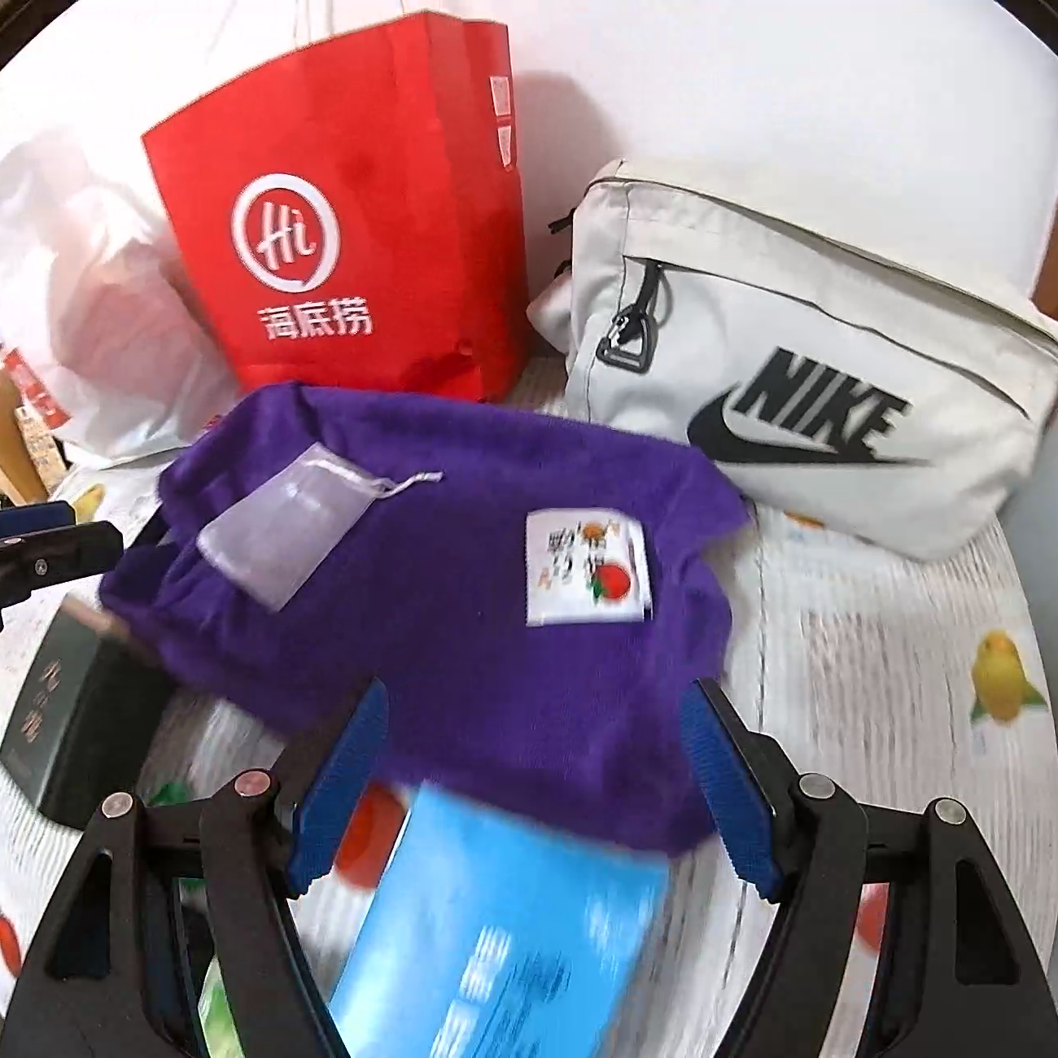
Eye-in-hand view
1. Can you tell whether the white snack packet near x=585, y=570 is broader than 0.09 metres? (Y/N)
N.
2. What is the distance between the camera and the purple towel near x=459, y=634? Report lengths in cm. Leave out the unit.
24.3
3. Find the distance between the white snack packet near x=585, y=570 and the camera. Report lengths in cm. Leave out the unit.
25.5
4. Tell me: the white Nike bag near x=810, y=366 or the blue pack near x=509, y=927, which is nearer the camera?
blue pack
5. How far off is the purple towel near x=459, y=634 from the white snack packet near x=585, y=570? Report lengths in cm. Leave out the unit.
7.1
